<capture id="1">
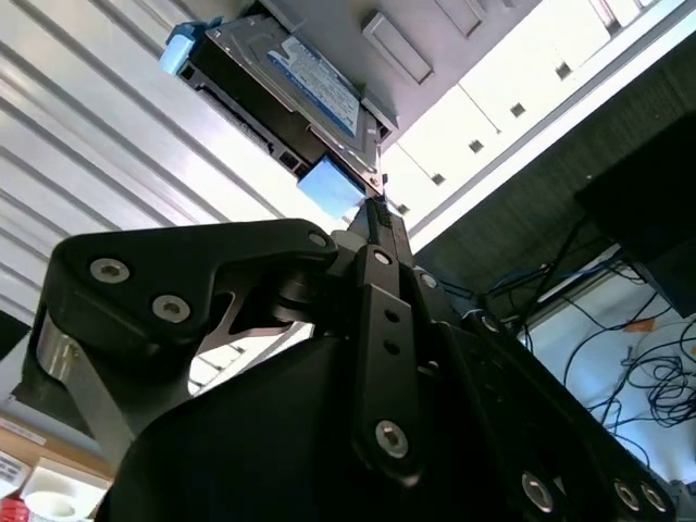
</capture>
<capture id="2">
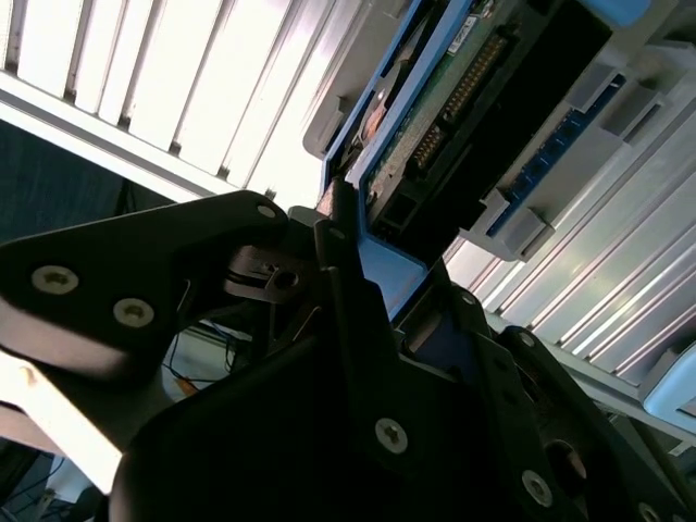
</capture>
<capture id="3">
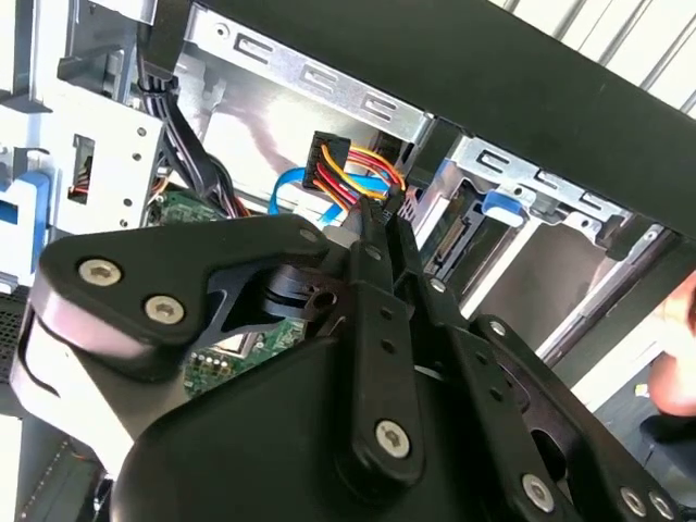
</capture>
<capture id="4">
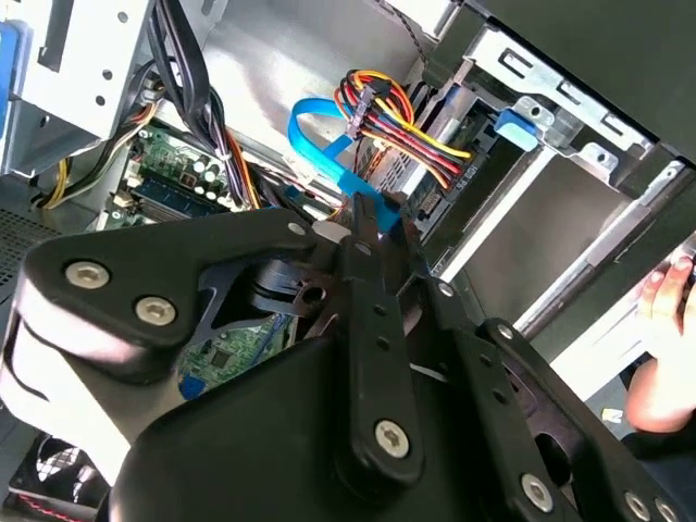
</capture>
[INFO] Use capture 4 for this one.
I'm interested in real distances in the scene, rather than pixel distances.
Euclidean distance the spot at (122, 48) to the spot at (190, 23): 10.3 cm
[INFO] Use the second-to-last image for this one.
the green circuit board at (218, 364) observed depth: 41.5 cm
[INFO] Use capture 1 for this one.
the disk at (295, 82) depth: 20.8 cm
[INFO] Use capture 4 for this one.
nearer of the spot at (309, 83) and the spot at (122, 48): the spot at (122, 48)
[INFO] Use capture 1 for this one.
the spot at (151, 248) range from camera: 8.6 cm
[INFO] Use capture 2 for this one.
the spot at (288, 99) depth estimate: 31.2 cm
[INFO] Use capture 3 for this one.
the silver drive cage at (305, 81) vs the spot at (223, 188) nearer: the silver drive cage at (305, 81)
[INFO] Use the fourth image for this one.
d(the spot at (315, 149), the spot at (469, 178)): 6.3 cm
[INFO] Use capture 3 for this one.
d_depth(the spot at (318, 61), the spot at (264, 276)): 2.9 cm
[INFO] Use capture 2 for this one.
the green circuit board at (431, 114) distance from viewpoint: 12.3 cm
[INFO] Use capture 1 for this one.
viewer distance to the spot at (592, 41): 30.0 cm
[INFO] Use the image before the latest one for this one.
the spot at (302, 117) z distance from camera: 31.2 cm
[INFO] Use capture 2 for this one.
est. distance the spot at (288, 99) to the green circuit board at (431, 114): 21.3 cm
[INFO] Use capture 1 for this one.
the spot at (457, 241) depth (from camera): 132.0 cm
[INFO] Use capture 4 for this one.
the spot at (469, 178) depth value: 17.5 cm
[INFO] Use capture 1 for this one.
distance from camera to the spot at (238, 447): 6.1 cm
